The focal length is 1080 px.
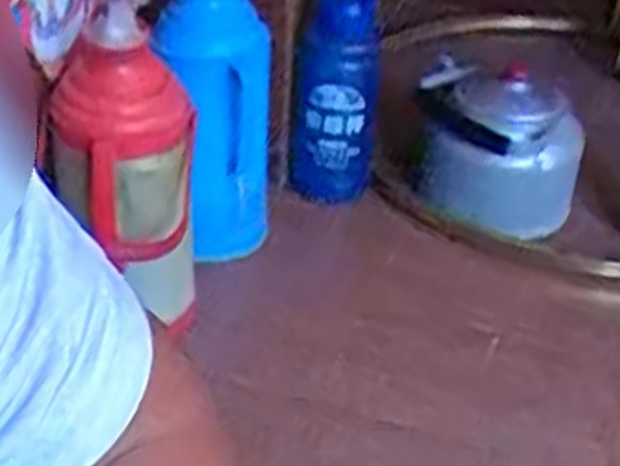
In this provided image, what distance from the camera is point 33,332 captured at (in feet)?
0.91

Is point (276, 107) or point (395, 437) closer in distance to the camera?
point (395, 437)

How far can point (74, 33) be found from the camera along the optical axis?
3.560 ft

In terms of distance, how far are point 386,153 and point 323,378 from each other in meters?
0.34

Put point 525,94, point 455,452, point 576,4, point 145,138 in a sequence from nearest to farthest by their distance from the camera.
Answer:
point 145,138 < point 455,452 < point 525,94 < point 576,4

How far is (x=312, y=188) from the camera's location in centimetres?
142.9

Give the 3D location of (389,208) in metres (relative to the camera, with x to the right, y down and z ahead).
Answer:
(0.110, -0.034, 1.500)

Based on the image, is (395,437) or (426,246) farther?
(426,246)

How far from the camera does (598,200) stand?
142.2 cm

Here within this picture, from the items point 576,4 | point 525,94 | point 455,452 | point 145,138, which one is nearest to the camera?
point 145,138

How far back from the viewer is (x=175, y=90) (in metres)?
1.09

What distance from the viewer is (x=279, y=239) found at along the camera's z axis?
145.4cm

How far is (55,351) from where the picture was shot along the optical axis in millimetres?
283

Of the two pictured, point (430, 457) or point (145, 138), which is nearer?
point (145, 138)

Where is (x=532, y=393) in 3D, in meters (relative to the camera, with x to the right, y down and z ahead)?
(0.244, 0.176, 1.188)

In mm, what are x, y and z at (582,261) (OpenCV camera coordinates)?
(338, 35, 1352)

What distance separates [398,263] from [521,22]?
1.819 feet

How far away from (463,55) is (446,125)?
20.4 centimetres

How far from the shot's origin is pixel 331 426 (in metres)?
1.30

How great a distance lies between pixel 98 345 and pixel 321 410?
3.400ft

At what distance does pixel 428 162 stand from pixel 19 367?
117.6 centimetres

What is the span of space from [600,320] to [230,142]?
0.50 metres

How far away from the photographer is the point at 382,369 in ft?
4.21
